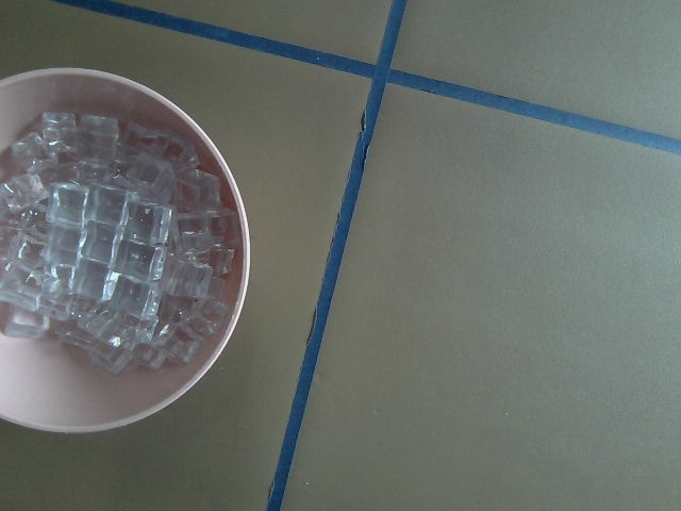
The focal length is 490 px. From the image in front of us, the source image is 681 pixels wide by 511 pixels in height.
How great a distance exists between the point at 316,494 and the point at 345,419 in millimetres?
61

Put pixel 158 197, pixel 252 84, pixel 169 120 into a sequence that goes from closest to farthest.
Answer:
1. pixel 169 120
2. pixel 158 197
3. pixel 252 84

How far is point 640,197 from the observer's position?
36.1 cm

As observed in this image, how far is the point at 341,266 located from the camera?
0.365m

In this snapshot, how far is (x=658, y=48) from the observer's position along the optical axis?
357 millimetres

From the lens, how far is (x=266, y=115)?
0.362m

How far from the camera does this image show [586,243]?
0.363m

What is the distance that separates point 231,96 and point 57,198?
0.137 metres

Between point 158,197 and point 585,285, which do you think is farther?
point 585,285

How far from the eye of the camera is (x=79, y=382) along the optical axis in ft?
1.040

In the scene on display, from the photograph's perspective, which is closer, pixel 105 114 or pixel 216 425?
pixel 105 114

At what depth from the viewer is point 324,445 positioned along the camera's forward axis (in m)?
0.371

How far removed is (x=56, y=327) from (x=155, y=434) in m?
0.110

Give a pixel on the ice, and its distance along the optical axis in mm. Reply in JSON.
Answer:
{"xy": [101, 266], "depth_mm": 312}

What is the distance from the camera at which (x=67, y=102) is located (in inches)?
11.84

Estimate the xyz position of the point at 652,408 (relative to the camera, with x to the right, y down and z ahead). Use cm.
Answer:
(23.3, 11.6, 36.7)

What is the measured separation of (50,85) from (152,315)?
0.482ft

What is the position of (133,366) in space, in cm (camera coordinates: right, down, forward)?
(-13.9, 7.5, 32.7)
